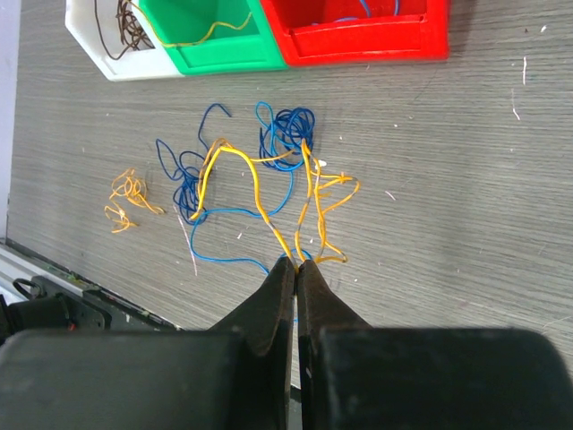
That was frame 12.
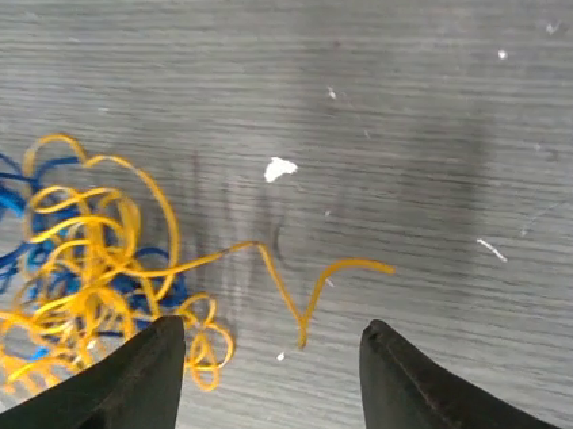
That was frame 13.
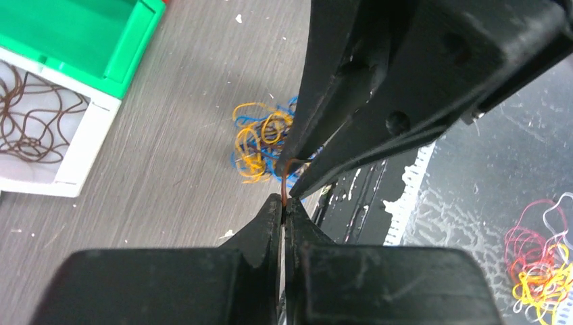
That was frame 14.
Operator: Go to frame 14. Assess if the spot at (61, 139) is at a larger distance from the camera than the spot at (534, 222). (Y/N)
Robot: N
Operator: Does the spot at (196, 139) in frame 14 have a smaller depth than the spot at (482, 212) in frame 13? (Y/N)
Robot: N
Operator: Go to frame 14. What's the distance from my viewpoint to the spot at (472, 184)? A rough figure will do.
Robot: 0.46 meters
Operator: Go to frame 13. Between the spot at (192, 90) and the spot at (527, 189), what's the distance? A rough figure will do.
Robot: 0.10 meters
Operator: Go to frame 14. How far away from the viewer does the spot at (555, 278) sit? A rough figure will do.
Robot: 0.49 meters
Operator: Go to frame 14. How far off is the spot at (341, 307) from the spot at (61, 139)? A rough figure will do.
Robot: 0.41 meters
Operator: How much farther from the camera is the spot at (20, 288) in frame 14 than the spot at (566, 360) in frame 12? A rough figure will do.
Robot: 0.12 meters
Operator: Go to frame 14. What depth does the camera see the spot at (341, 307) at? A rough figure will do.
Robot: 0.03 meters
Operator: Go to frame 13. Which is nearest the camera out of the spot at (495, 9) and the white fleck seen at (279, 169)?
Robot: the spot at (495, 9)
